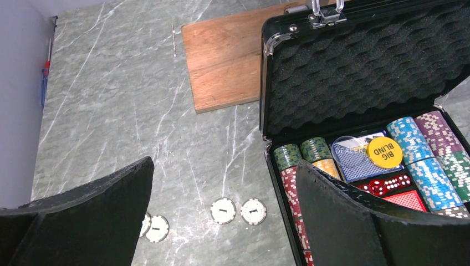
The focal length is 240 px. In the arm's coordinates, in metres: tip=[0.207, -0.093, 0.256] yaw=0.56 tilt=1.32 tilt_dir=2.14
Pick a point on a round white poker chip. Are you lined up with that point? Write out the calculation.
Round white poker chip: at (222, 208)
Going straight down, the gripper lands at: (237, 212)
Gap right in the picture: about -0.024 m
Gap up in the picture: about 0.007 m
Picture right, in the arm's axes = (cos(yaw), sin(yaw)) = (cos(0.56), sin(0.56)) = (0.847, 0.531)
Picture up, in the arm's axes = (-sin(yaw), cos(yaw)) = (-0.531, 0.847)
Move = gap right * picture right + gap up * picture up = -0.024 * (0.847, 0.531) + 0.007 * (-0.531, 0.847) = (-0.024, -0.007) m
Goal = tip + move = (0.207, -0.093) + (-0.024, -0.007) = (0.183, -0.100) m
Distance to move = sqrt((-0.024)^2 + (-0.007)^2) = 0.025 m
Lined up (within 0.02 m)? 0.025 >= 0.02, so no
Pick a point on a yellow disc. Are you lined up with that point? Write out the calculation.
Yellow disc: at (384, 149)
Going straight down, the gripper lands at: (237, 212)
Gap right in the picture: about 0.224 m
Gap up in the picture: about 0.086 m
Picture right, in the arm's axes = (cos(yaw), sin(yaw)) = (cos(0.56), sin(0.56)) = (0.847, 0.531)
Picture up, in the arm's axes = (-sin(yaw), cos(yaw)) = (-0.531, 0.847)
Move = gap right * picture right + gap up * picture up = 0.224 * (0.847, 0.531) + 0.086 * (-0.531, 0.847) = (0.144, 0.192) m
Goal = tip + move = (0.207, -0.093) + (0.144, 0.192) = (0.351, 0.099) m
Distance to move = sqrt(0.144^2 + 0.192^2) = 0.240 m
Lined up (within 0.02 m)? 0.240 >= 0.02, so no
